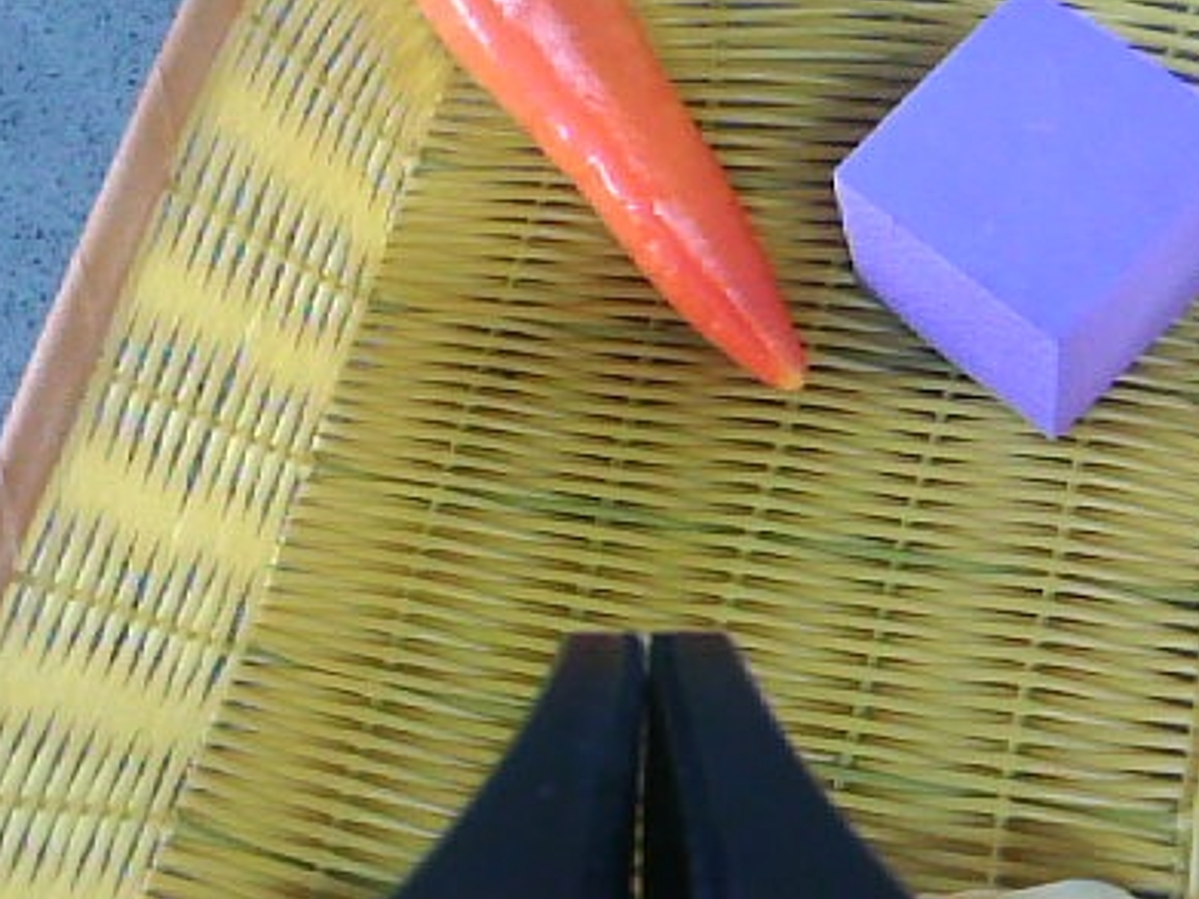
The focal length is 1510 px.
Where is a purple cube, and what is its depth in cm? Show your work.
Location: (1044, 204)
Opposite edges: (927, 335), (1161, 68)
Size in pixels = √((1161 − 927)² + (335 − 68)²) = 355 px
Physical size ≈ 7.5 cm
Depth = focal length × physical size / size in pixels = 1510 × 7.5 / 355 = 31.9 cm
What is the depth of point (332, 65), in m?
0.377
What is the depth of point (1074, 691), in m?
0.324
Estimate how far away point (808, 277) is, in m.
0.368
